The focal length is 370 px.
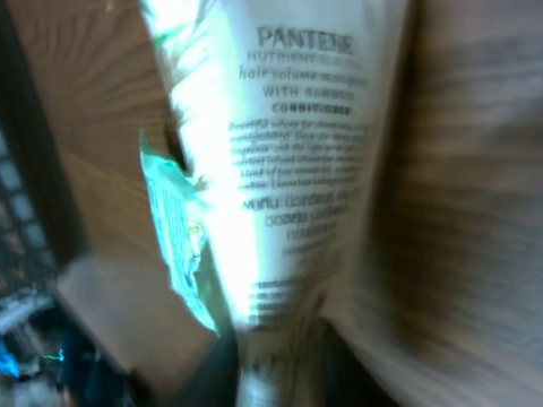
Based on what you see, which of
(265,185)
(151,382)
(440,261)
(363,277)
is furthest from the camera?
(151,382)

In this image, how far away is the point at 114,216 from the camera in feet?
1.172

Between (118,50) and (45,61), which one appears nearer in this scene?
(118,50)

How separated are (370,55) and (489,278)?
3.13 inches

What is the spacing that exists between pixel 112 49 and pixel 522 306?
0.849ft

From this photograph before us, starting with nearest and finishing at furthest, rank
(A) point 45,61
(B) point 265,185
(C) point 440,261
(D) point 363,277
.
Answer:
1. (B) point 265,185
2. (C) point 440,261
3. (D) point 363,277
4. (A) point 45,61

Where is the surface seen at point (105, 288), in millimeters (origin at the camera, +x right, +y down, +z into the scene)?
(-224, 116, 499)

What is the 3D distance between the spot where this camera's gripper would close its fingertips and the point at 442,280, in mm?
69

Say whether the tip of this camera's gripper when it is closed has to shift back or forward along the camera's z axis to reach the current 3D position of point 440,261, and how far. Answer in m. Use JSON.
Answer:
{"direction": "forward", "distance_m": 0.032}

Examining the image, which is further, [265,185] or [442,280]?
[442,280]

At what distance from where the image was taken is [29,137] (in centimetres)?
39.6

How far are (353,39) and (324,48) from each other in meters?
0.010

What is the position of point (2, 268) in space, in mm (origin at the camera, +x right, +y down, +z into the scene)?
(-292, 71, 401)

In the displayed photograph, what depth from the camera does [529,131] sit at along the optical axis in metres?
0.094

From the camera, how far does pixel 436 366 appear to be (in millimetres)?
145

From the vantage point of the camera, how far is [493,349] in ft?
0.407

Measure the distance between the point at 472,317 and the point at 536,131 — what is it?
0.219 feet

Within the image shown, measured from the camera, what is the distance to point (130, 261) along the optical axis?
1.225 ft

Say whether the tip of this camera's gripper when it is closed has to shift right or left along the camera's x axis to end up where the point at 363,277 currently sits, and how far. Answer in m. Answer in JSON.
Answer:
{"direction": "right", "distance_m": 0.038}

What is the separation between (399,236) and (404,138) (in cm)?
3.7

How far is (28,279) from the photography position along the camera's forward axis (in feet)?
1.397

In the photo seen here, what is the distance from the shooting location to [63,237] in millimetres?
446

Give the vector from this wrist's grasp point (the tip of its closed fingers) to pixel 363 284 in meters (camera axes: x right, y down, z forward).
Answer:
(0.038, 0.000, 0.062)

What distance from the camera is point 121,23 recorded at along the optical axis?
220 millimetres

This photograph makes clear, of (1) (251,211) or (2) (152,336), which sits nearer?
(1) (251,211)

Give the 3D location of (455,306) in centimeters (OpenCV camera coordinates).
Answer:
(6.5, 3.7, 12.9)

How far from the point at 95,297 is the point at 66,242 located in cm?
15.7
